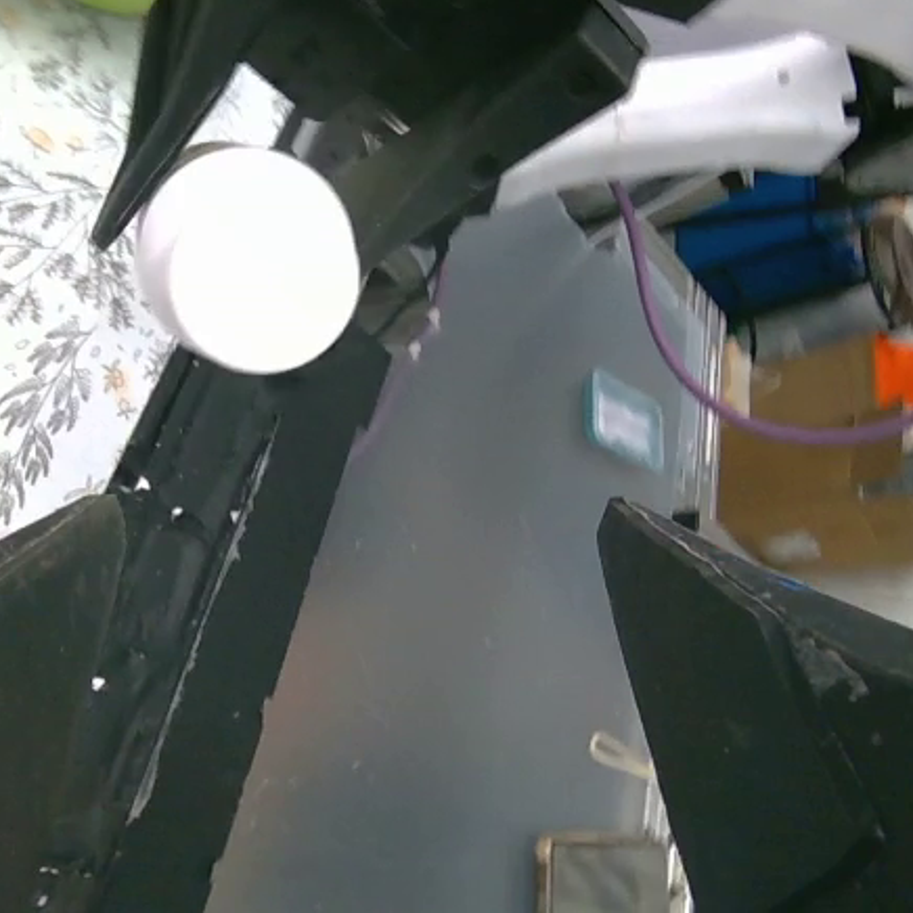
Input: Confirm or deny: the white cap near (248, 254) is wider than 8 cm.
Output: no
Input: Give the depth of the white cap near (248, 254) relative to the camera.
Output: 16.6 cm from the camera.
